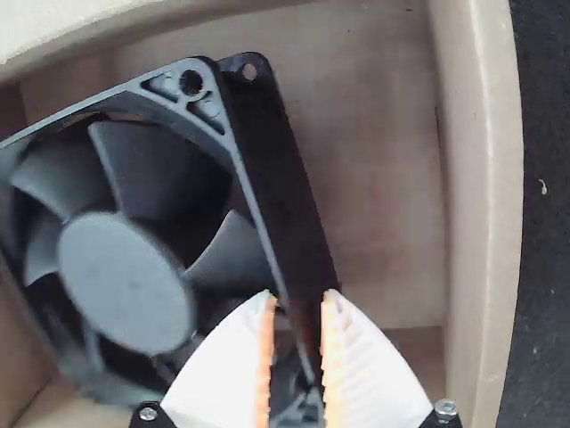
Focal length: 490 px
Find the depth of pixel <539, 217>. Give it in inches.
6.1 in
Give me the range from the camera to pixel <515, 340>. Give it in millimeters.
175 mm
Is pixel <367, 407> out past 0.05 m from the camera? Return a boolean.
true
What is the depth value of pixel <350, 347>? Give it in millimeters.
123 mm
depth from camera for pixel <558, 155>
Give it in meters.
0.144 m
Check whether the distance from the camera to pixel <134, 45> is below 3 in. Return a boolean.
false
